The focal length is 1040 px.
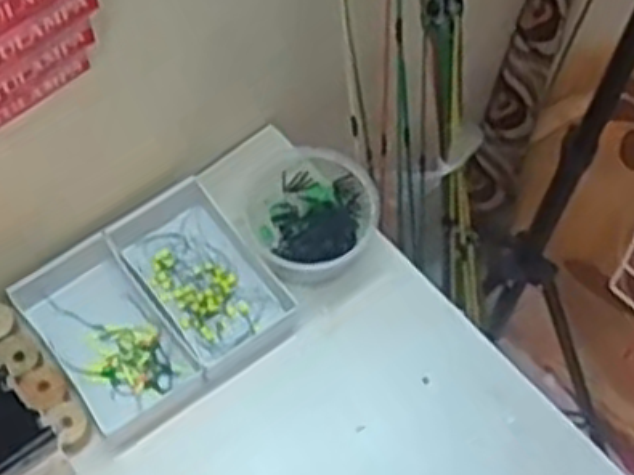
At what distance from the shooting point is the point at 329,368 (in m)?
0.768

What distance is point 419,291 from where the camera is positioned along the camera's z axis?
2.587 feet

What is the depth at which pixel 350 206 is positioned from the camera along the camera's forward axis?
2.604 feet

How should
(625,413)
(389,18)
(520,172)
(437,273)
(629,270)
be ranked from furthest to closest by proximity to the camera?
(625,413), (520,172), (629,270), (437,273), (389,18)

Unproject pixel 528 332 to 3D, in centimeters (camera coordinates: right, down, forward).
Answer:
(29.2, 13.2, 145.2)

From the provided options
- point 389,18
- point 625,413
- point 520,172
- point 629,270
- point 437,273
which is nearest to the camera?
point 389,18

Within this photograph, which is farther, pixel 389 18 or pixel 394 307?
pixel 394 307

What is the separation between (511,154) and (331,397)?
578 millimetres

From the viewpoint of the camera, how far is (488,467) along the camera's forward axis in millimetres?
738

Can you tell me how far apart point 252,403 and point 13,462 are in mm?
186

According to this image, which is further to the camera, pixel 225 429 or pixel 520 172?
pixel 520 172

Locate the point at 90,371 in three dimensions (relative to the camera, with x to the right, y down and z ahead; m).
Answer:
(-0.166, 0.098, 0.756)

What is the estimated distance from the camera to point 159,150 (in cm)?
80.8

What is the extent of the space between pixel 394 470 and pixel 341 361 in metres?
0.087

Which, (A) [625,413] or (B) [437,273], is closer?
(B) [437,273]

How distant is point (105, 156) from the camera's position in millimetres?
800

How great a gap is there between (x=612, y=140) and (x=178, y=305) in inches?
21.57

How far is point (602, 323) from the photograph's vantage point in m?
1.340

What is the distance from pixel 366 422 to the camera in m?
0.753

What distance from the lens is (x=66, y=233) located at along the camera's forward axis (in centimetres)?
82.3

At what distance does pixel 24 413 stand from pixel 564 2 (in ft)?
2.189

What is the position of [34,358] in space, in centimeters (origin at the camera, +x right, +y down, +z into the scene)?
(-20.4, 8.7, 74.1)

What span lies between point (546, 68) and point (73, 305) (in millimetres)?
591
